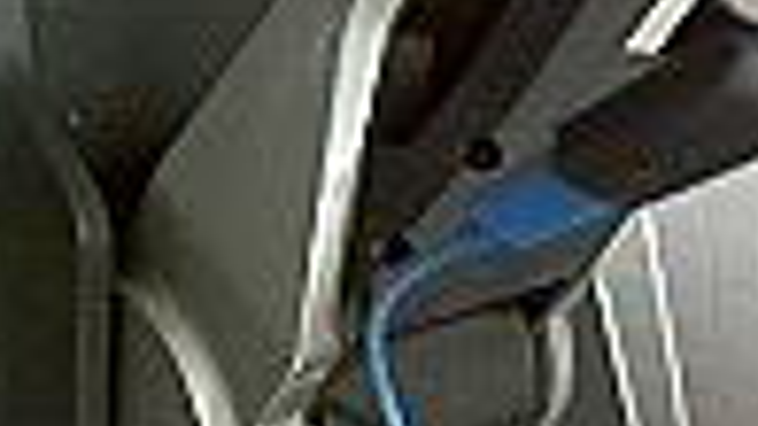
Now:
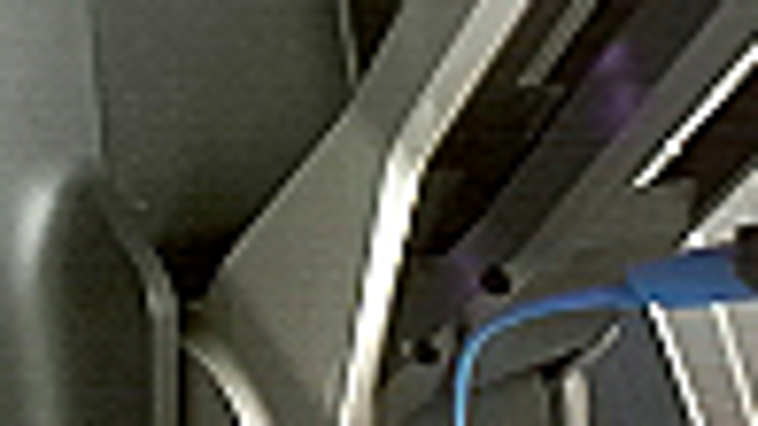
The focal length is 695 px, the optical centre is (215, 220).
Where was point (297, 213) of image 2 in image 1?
[270, 120]
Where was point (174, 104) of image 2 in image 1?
[121, 2]
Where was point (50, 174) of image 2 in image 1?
out of view
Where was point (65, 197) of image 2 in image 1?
out of view
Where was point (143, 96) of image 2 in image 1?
out of view
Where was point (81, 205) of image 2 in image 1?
out of view
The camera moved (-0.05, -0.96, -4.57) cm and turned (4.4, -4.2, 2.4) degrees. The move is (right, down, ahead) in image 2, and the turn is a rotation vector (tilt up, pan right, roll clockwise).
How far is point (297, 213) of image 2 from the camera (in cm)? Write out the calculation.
Same point in image 1: (270, 120)
Lens distortion: small
Without the rotation = (270, 120) rotated by (-4.4, 4.2, -2.4) degrees = (318, 170)
Shift in y = 170 - 213 = -43 px
Pixels from centre = 170 - 220 = -50 px
Depth = (focal length × move down - pixels from centre × move ahead) / shift = (695 × (-0.96) - (-50) × (-4.57)) / (-43) = (-667.2 - 228.5) / (-43) = -895.7 / (-43) = 20.8 cm
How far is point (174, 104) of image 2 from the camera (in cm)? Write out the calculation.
Same point in image 1: (121, 2)
Lens distortion: small
Without the rotation = (121, 2) rotated by (-4.4, 4.2, -2.4) degrees = (166, 64)
Shift in y = 64 - 104 = -40 px
Pixels from centre = 64 - 220 = -156 px
Depth = (focal length × move down - pixels from centre × move ahead) / shift = (695 × (-0.96) - (-156) × (-4.57)) / (-40) = (-667.2 - 712.92) / (-40) = -1380.12 / (-40) = 34.5 cm
